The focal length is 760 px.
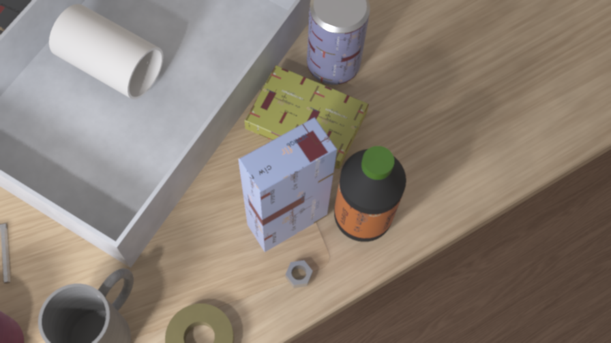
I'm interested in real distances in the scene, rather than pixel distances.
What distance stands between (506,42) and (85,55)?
0.51 m

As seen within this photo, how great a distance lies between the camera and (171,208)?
33.67 inches

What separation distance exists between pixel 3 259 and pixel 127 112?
0.710ft

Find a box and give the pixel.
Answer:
(303, 103)

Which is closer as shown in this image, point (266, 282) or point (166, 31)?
point (266, 282)

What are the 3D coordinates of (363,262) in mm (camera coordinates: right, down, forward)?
(64, 101, 844)

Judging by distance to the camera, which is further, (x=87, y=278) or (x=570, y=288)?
(x=570, y=288)

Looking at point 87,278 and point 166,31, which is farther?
point 166,31

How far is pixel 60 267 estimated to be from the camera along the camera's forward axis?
0.83 m

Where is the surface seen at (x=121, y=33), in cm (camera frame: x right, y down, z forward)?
(-20.5, -15.5, 85.4)

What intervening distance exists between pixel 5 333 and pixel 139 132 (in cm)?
27.2

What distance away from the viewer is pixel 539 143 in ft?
2.97

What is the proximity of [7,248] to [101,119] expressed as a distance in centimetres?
18.1

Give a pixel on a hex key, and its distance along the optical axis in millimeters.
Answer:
(5, 253), 830 millimeters

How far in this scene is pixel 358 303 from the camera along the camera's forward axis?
1580 millimetres

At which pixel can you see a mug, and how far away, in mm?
(106,51), 841 mm

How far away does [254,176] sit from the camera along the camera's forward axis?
2.234 feet

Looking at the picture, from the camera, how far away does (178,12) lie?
3.152ft

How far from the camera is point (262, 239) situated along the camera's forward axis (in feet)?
2.64

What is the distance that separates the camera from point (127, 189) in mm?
866
